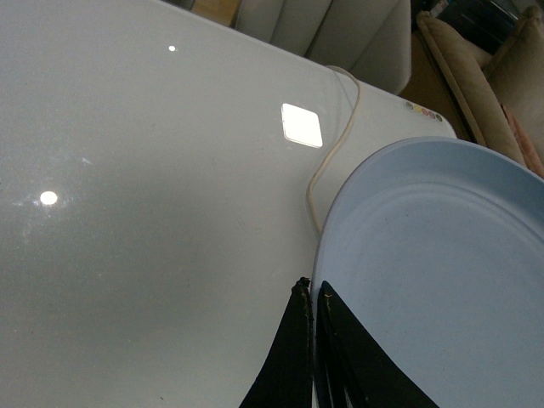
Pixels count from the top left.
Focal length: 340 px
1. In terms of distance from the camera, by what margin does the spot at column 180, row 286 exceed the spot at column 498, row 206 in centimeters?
about 18.1 centimetres
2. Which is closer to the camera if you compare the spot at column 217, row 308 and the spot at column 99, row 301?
the spot at column 99, row 301
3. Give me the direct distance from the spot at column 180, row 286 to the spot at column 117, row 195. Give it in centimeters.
about 12.2 centimetres
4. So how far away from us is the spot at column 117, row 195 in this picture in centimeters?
about 36.8 centimetres
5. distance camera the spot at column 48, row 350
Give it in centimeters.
about 27.8 centimetres
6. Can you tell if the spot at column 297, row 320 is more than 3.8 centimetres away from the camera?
yes
